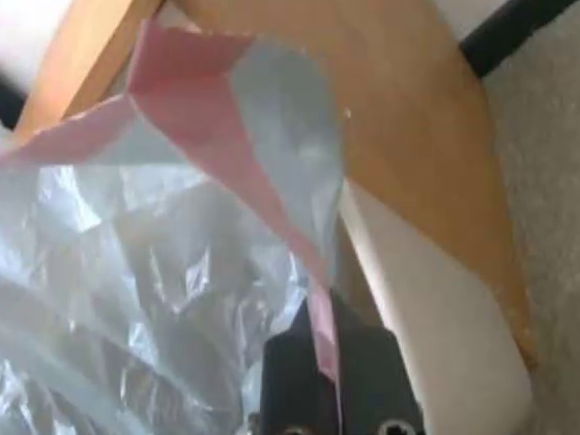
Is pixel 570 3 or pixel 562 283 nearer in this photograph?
pixel 562 283

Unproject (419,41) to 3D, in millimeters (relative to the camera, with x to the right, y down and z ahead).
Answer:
(147, -148, 586)

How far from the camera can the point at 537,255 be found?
542 millimetres

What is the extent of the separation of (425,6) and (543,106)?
17.0 centimetres

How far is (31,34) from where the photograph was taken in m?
0.71

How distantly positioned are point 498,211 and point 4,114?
27.91 inches

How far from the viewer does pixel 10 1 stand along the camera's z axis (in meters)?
0.68

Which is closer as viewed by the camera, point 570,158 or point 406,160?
point 406,160

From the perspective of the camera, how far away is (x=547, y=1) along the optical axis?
0.65 m

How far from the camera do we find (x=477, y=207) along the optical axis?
1.722ft

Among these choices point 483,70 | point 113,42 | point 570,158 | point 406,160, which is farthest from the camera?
point 483,70

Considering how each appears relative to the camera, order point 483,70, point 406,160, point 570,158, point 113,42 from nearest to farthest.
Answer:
point 113,42
point 406,160
point 570,158
point 483,70

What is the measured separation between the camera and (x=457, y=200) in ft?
1.62

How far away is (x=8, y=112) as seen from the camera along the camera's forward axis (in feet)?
2.53

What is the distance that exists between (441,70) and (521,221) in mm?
160

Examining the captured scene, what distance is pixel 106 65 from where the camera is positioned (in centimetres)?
29.1

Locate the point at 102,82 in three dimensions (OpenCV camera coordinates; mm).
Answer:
(-110, -59, 298)

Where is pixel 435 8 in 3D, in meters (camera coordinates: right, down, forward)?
(0.191, -0.205, 0.681)

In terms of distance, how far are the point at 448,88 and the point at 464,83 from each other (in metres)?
0.07

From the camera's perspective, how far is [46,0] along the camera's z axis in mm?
676

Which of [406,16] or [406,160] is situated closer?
[406,160]

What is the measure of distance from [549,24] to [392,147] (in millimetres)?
351

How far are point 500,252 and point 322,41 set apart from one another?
0.27 metres
